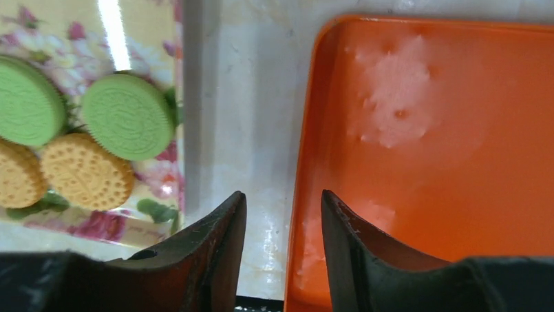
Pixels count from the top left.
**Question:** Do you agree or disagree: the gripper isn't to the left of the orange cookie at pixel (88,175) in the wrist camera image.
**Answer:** agree

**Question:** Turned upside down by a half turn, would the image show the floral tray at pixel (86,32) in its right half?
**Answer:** yes

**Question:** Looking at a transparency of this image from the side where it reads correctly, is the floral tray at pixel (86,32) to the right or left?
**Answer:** left

